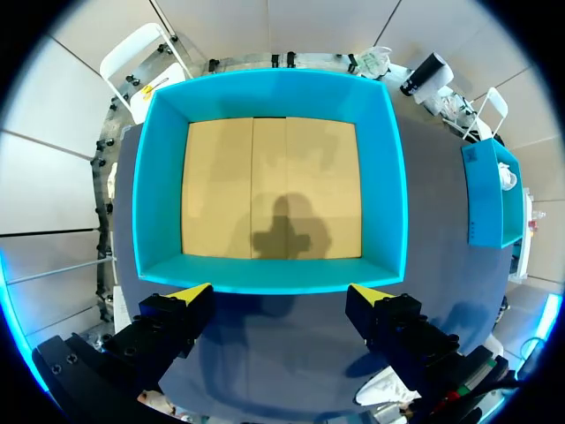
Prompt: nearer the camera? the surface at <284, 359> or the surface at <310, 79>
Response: the surface at <310, 79>

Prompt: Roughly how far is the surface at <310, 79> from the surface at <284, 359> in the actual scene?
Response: 54.9 centimetres

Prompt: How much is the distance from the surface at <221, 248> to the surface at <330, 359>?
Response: 37.0 centimetres

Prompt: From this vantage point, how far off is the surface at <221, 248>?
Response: 33.7 centimetres

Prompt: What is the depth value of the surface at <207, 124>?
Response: 33.6 centimetres

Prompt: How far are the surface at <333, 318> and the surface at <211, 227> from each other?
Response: 31.2 centimetres

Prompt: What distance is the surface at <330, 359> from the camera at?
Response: 34.2 centimetres

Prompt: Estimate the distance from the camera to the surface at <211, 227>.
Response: 33.8 centimetres

